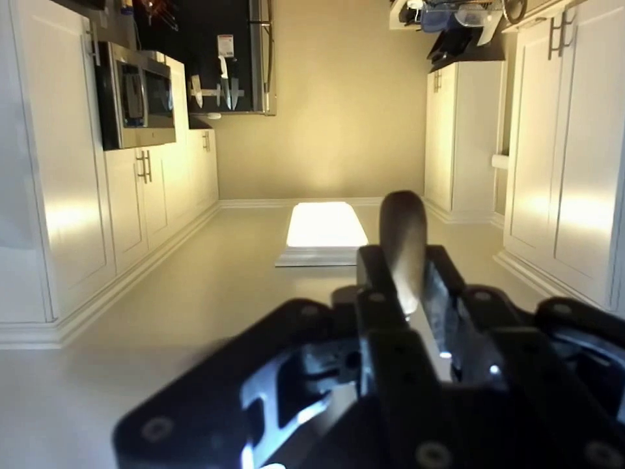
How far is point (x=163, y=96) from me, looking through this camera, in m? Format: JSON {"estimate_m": 2.60}
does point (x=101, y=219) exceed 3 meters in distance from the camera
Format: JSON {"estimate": false}
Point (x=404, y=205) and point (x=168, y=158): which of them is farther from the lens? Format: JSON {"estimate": "point (x=168, y=158)"}
